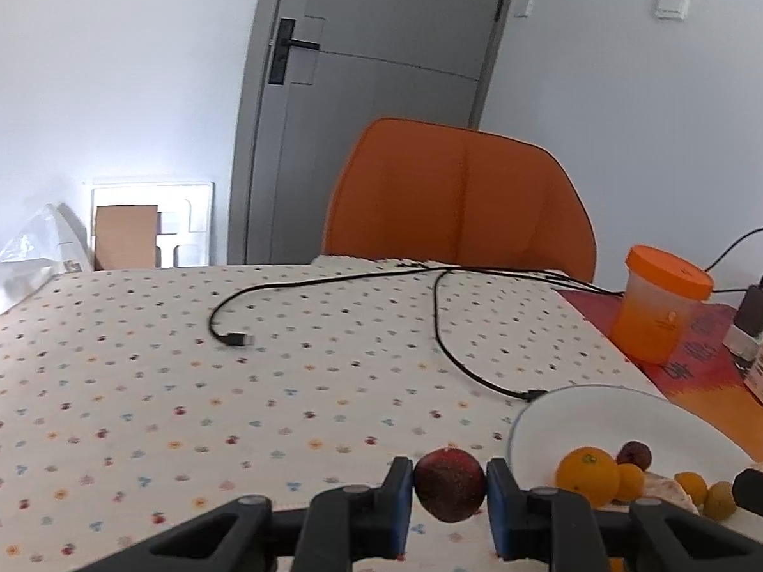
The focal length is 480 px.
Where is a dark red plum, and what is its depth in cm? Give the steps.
Position in the image: (449, 484)
Opposite edges: (433, 450), (467, 518)
Span in pixels = √((467 − 433)² + (518 − 450)²) = 76 px
Physical span ≈ 2.4 cm
Distance from the camera = focal length × physical span / span in pixels = 480 × 2.4 / 76 = 15.2 cm
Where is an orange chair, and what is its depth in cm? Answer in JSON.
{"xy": [459, 199], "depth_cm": 77.4}
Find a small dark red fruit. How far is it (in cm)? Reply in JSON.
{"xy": [634, 454], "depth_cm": 30.2}
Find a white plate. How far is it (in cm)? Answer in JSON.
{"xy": [586, 409], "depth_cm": 33.0}
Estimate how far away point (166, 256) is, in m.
1.45
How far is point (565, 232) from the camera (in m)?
0.80
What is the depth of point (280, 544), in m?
0.09
